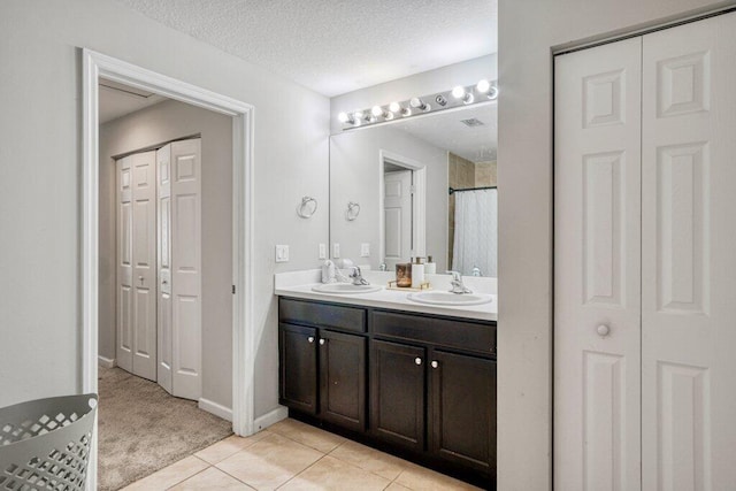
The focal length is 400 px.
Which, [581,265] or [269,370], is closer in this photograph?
[581,265]

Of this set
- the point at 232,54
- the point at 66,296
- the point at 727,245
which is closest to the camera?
the point at 727,245

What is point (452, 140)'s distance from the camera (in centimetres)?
271

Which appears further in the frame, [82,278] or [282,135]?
[282,135]

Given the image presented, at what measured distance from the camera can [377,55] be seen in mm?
2498

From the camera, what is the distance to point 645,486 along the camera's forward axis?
1.55 meters

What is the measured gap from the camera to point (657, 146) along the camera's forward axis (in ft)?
4.99

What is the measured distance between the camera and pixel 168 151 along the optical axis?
3289mm

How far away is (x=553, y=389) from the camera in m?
1.72

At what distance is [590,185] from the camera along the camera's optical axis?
1.65 metres

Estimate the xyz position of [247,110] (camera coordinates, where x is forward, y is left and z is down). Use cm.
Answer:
(258, 77, -86)

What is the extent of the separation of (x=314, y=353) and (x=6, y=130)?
1.89 metres

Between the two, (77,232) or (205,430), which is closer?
(77,232)

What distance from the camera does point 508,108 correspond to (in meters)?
1.78

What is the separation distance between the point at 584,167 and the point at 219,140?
2318 mm

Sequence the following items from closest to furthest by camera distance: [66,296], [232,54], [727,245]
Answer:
[727,245] → [66,296] → [232,54]

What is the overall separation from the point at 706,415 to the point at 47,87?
9.45ft

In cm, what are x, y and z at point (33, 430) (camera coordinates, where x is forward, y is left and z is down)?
(149, 124, 69)

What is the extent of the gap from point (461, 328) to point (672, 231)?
0.96 metres

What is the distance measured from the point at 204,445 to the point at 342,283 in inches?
53.8

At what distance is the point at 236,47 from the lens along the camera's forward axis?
2402mm

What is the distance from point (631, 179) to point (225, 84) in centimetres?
222

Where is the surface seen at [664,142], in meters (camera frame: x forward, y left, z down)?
(1.51, -1.11, -0.39)
